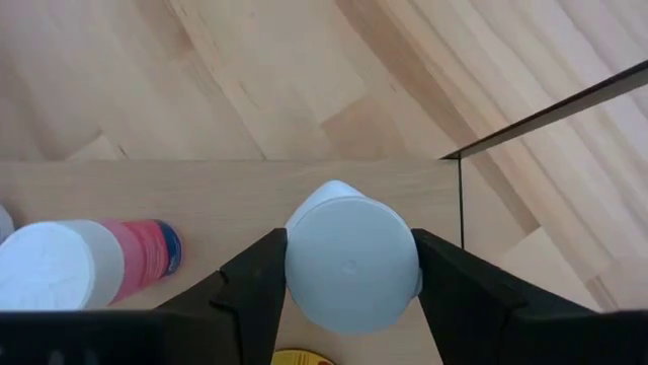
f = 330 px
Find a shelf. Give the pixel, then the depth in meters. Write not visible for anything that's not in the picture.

<203, 193>, 0.195 m

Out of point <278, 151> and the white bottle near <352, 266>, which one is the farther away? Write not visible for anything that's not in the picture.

Point <278, 151>.

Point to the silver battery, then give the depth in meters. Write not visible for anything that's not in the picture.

not visible

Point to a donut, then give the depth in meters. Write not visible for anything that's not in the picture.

not visible

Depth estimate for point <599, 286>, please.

Roughly 0.232 m.

